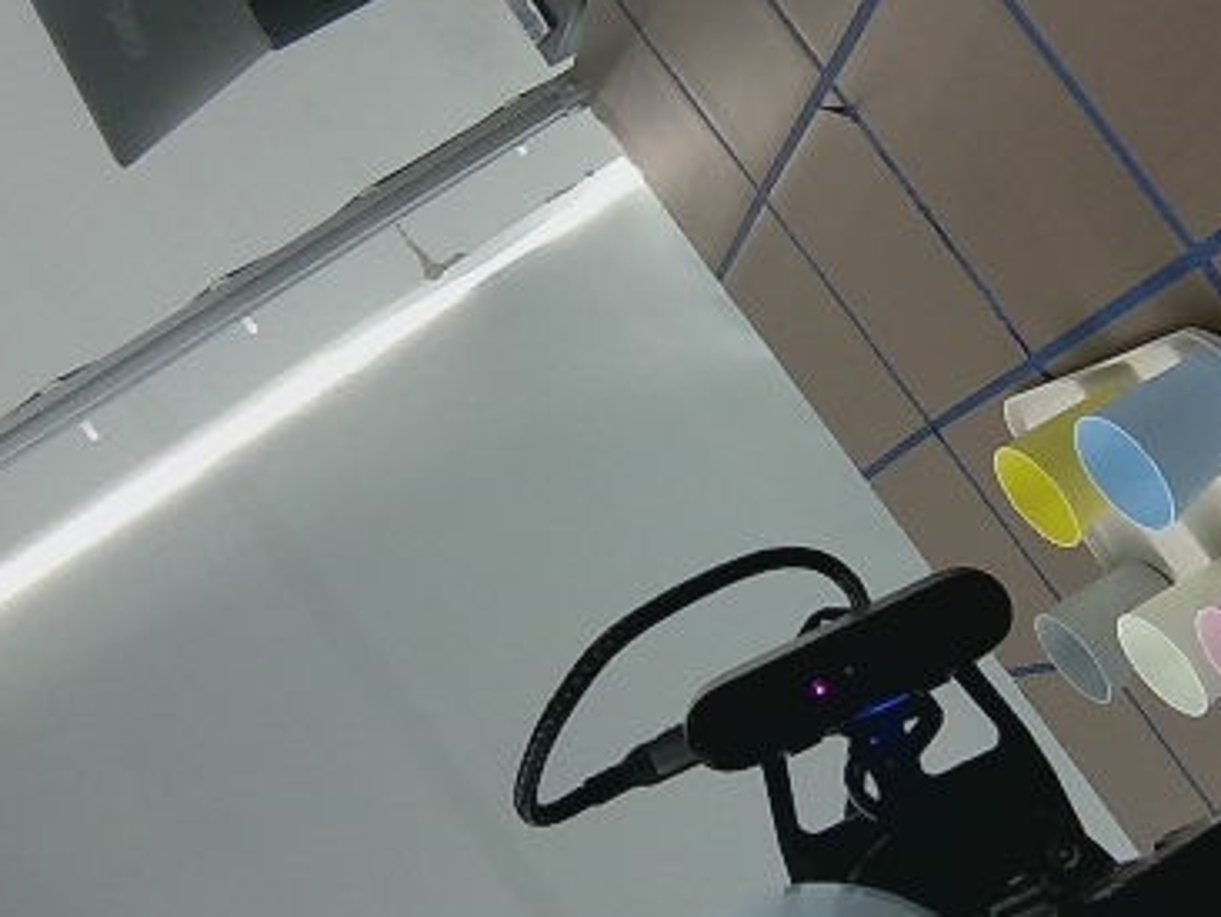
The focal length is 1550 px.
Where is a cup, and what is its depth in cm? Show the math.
Location: (1159, 445)
Endpoints: (1127, 392), (1215, 479)
Size in pixels = √((1215 − 1127)² + (479 − 392)²) = 124 px
Physical size ≈ 6.6 cm
Distance from the camera = focal length × physical size ÷ size in pixels = 1550 × 6.6 ÷ 124 = 82.5 cm
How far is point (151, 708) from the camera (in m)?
2.413
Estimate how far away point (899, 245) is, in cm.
112.0
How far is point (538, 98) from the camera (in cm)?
150.1
